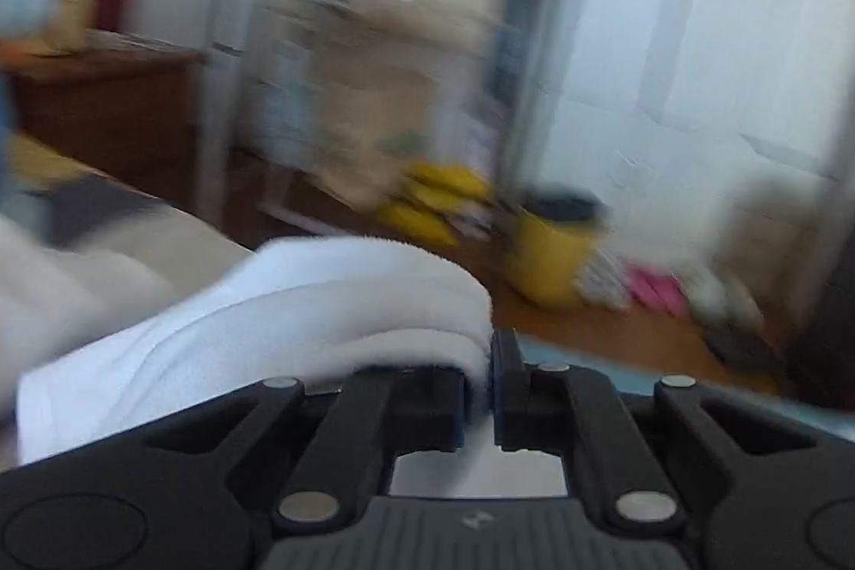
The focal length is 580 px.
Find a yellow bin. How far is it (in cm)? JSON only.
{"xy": [549, 249], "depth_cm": 146.5}
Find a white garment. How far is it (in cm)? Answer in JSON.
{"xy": [11, 295], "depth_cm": 22.1}
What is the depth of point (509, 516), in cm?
6.1
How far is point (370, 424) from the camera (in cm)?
8.2
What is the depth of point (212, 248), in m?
0.559
